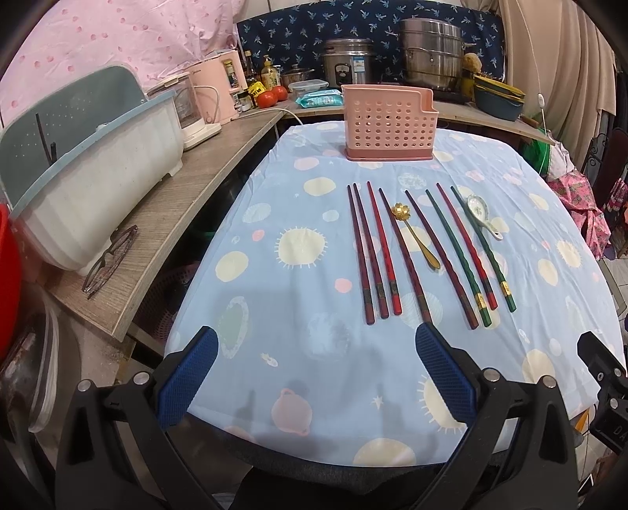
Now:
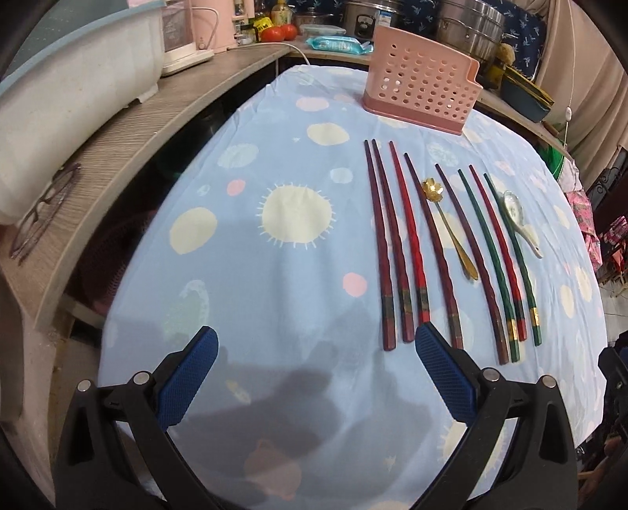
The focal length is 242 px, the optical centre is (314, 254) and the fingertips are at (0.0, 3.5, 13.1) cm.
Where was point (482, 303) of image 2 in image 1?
[447, 285]
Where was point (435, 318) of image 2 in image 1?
[405, 301]
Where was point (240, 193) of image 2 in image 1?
[261, 238]
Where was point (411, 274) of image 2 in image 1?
[384, 274]
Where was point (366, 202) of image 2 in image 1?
[349, 231]
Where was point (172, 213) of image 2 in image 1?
[215, 257]
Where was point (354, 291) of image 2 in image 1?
[343, 289]
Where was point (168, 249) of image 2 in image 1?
[215, 280]
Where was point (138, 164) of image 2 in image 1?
[185, 224]
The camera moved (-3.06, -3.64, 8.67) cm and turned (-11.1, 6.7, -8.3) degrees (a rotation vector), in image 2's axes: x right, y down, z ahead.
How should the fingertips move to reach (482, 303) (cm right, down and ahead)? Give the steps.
Match in image 1: (447, 285)
Lens distortion: too large to triangulate
Estimated depth ≈ 17.1 cm
Right of the camera ≈ 14.6 cm
Down from the camera ≈ 4.3 cm
From the fingertips = (right, down, depth) - fingertips = (14.6, 4.3, 17.1) - (0.0, 3.5, 13.1) = (14.6, 0.8, 4.0) cm
Between the fingers? no
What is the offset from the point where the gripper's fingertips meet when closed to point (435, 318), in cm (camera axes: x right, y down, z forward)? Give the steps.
Match in image 1: (405, 301)
Lens distortion: too large to triangulate
Estimated depth ≈ 16.2 cm
Right of the camera ≈ 9.1 cm
Down from the camera ≈ 4.8 cm
From the fingertips = (right, down, depth) - fingertips = (9.1, 4.8, 16.2) - (0.0, 3.5, 13.1) = (9.1, 1.3, 3.1) cm
Between the fingers? no
